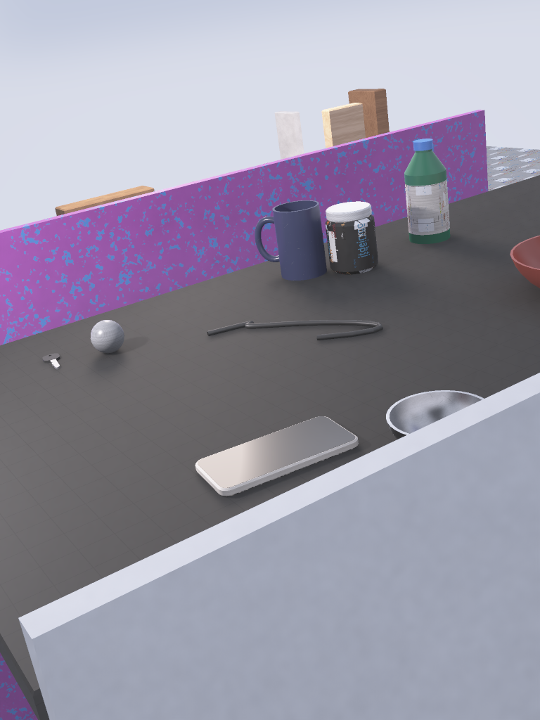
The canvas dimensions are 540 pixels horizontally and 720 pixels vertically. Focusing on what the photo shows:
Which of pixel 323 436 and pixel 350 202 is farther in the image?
pixel 350 202

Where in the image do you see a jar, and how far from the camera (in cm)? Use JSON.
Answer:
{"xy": [351, 238], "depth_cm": 125.6}

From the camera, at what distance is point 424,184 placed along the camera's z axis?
4.396ft

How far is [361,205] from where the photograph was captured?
1.271 m

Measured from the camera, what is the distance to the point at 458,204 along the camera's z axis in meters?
1.584

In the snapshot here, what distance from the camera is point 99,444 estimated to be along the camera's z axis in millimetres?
875

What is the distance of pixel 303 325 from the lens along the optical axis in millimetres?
1110

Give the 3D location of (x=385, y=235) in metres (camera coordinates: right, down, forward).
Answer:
(0.195, -0.211, 1.460)

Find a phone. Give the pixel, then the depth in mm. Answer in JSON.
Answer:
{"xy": [275, 455], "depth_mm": 785}

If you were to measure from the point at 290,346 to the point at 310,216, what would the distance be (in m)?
0.288

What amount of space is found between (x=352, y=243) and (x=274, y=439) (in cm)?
52.1

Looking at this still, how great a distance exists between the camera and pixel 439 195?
4.428 ft

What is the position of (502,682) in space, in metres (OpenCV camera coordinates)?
(0.165, 0.228, 0.613)

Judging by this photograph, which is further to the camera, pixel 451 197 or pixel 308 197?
pixel 451 197

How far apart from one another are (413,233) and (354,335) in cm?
40.0

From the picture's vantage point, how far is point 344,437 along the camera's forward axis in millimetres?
798

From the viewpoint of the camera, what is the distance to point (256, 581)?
0.463 meters

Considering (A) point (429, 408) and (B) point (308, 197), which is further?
(B) point (308, 197)

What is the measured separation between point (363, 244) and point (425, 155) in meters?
0.196
